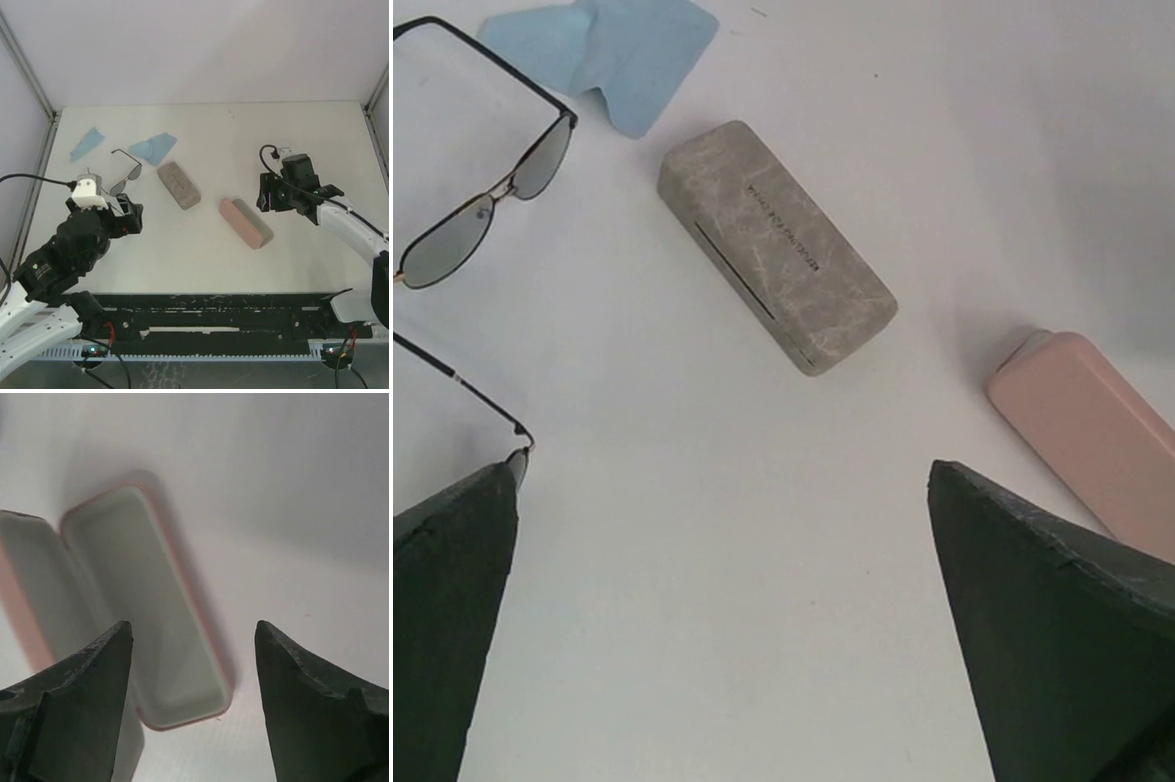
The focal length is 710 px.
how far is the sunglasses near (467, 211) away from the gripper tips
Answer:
About 26.6 centimetres.
